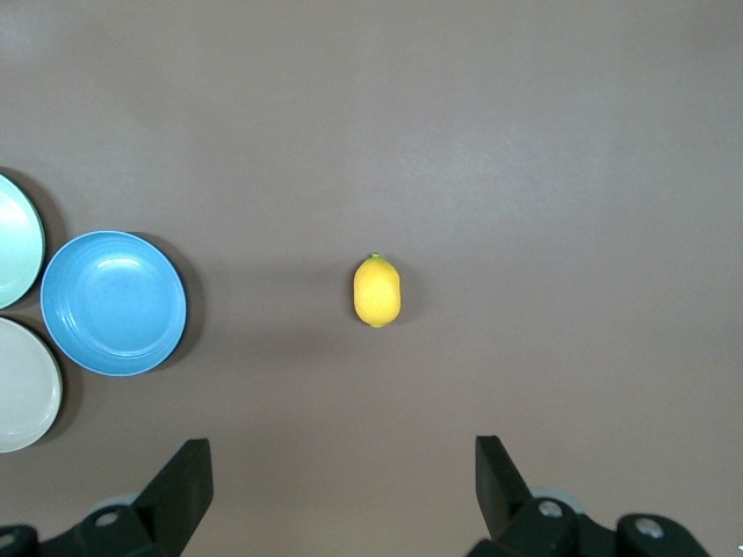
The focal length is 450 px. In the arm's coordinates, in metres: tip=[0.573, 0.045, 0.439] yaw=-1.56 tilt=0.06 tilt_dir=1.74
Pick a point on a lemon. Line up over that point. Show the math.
Lemon: pixel (375, 279)
Where the gripper would land: (381, 290)
Gap right in the picture ≈ -0.006 m
Gap up in the picture ≈ 0.014 m
Picture right, in the arm's axes = (cos(yaw), sin(yaw)) = (cos(-1.56), sin(-1.56)) = (0.011, -1.000)
Picture up, in the arm's axes = (-sin(yaw), cos(yaw)) = (1.000, 0.011)
Move = gap right * picture right + gap up * picture up = -0.006 * (0.011, -1.000) + 0.014 * (1.000, 0.011) = (0.014, 0.006) m
Goal = tip + move = (0.573, 0.045) + (0.014, 0.006) = (0.587, 0.051) m
Distance to move = sqrt(0.014^2 + 0.006^2) = 0.015 m
Lined up already (within 0.02 m)? 0.015 < 0.02, so yes
